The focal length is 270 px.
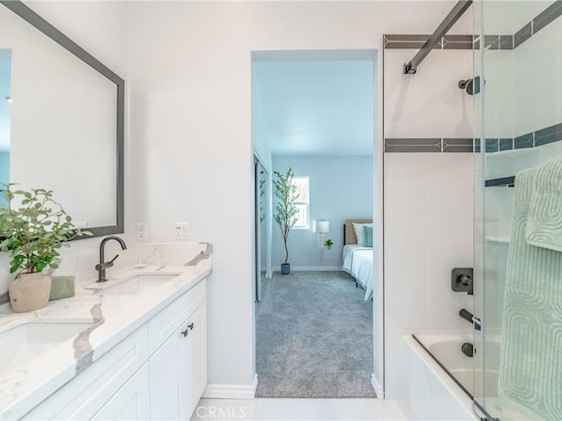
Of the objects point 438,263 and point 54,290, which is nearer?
point 54,290

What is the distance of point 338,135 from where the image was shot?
4447 mm

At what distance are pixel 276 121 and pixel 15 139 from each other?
10.4ft

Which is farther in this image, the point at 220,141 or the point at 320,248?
the point at 320,248

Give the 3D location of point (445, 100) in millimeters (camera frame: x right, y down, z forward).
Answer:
(1085, -725, 1683)

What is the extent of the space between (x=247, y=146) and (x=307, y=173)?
13.5 feet

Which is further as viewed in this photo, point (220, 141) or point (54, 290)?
point (220, 141)

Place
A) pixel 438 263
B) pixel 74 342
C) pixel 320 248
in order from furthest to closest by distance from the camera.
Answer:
1. pixel 320 248
2. pixel 438 263
3. pixel 74 342

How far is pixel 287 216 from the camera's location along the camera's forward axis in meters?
5.49

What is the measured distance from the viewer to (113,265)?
1651 mm

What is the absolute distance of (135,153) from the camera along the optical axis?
184 centimetres

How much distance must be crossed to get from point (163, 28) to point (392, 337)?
256 cm

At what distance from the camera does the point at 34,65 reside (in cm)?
121

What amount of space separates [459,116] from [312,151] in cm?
382

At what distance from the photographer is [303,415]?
5.28 feet

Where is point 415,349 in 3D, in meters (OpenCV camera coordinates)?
(0.81, 0.83, 1.55)

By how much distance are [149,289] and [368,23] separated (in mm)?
2162

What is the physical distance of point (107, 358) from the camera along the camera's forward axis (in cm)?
84

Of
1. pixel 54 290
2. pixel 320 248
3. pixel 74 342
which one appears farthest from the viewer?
pixel 320 248

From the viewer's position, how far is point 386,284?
5.60ft

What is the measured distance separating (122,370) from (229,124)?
1.43 metres

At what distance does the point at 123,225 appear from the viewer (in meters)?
1.76

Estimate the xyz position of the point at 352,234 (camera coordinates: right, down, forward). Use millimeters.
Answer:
(1531, 509, 5525)
